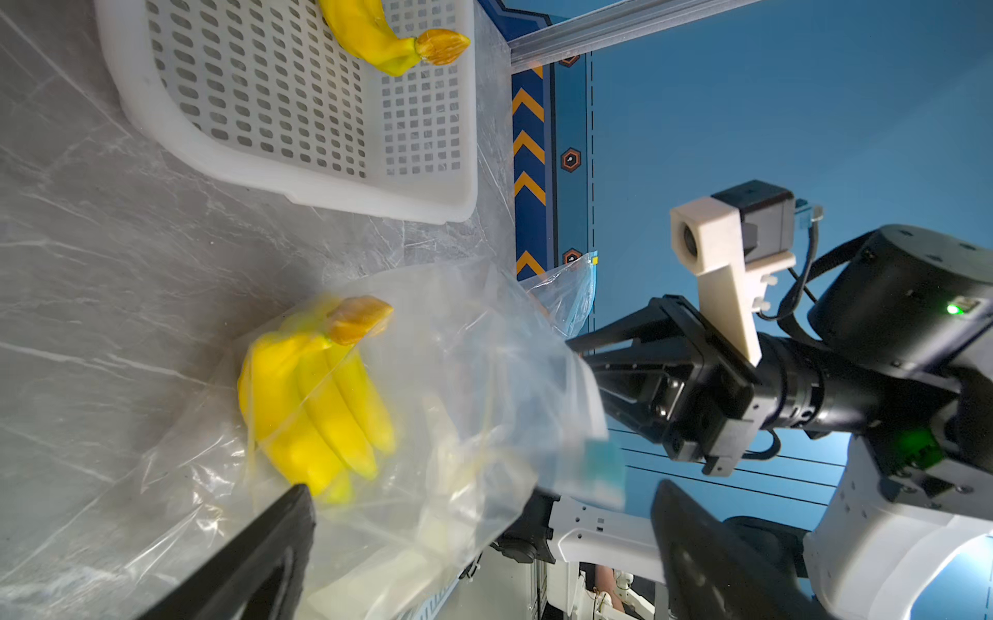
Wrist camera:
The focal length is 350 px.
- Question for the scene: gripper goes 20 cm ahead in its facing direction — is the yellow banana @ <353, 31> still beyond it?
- yes
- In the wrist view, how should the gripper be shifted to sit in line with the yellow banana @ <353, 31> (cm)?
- 11.0 cm left, 14.8 cm up
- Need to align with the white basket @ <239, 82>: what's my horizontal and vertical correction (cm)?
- 17.1 cm left, 10.8 cm up
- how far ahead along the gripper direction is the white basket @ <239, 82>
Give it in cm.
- about 21.9 cm
